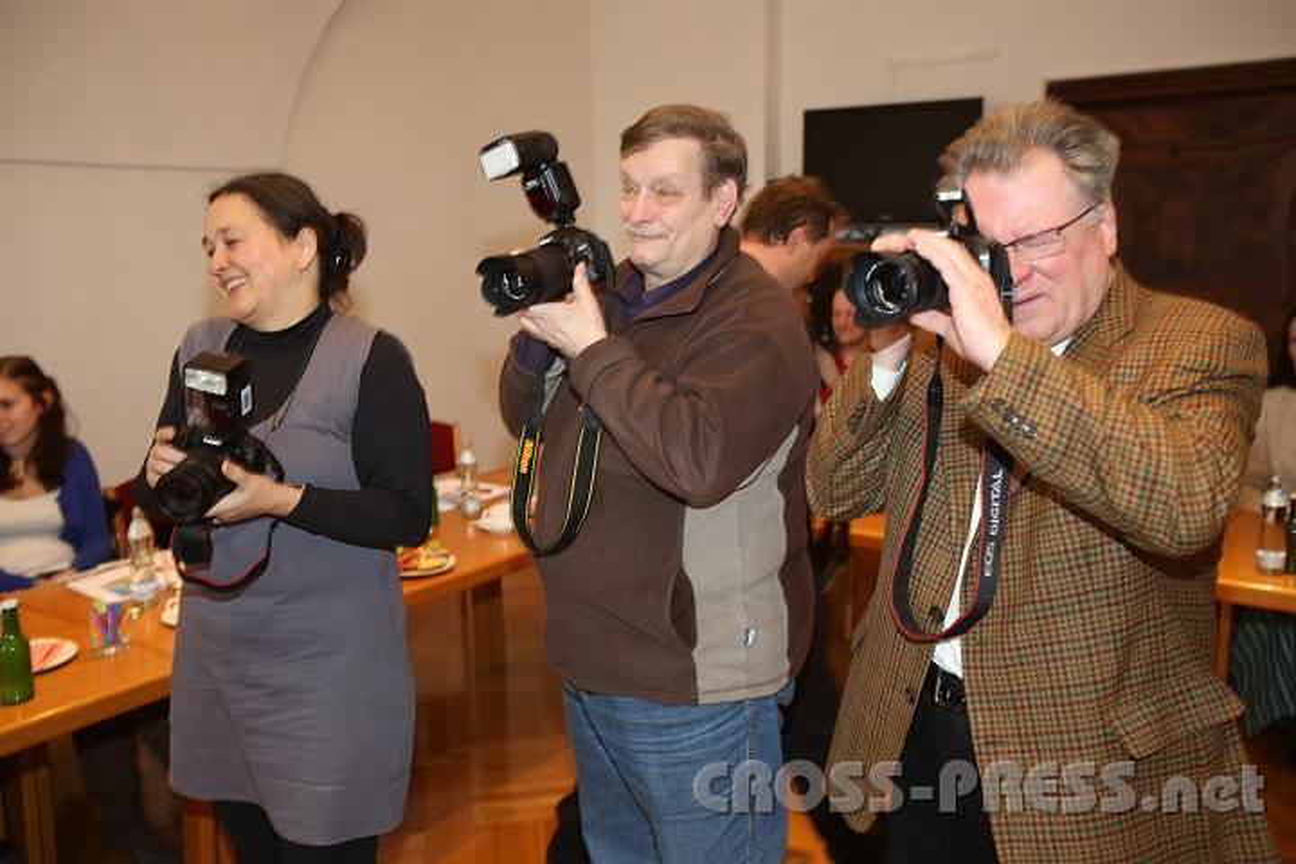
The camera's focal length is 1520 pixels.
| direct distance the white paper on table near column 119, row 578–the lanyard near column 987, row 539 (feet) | 7.3 |
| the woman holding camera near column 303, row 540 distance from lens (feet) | 8.6 |
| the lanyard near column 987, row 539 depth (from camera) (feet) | 7.1 |
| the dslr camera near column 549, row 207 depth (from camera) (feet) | 8.3 |
